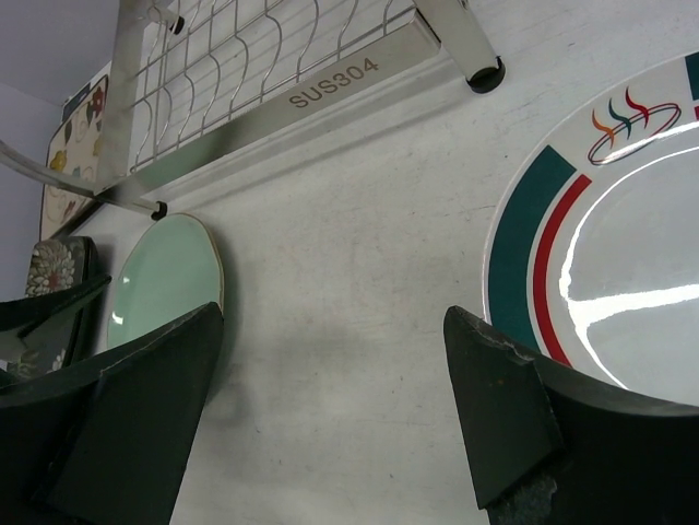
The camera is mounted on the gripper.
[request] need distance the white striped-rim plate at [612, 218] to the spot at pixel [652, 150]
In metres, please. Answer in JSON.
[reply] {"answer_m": 0.035}
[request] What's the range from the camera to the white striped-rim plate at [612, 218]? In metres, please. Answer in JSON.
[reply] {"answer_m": 0.207}
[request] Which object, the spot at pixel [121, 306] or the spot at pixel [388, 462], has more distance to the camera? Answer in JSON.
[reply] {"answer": "spot at pixel [121, 306]"}
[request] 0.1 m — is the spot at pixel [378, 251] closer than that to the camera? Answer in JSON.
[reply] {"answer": false}
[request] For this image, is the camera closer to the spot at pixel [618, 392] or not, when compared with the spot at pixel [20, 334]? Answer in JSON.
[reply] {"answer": true}
